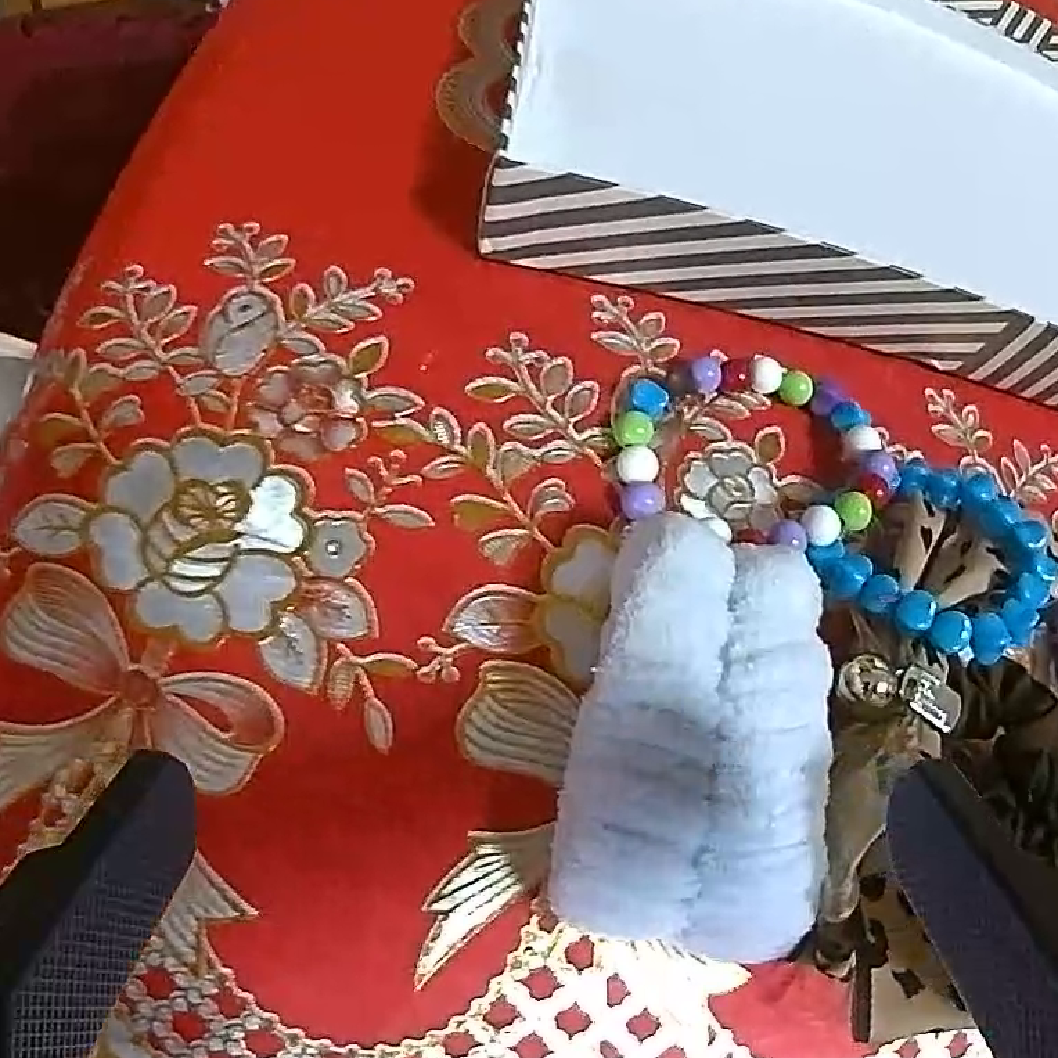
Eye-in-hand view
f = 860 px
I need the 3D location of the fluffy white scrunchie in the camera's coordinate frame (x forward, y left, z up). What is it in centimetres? (14.0, -2.6, -4.4)
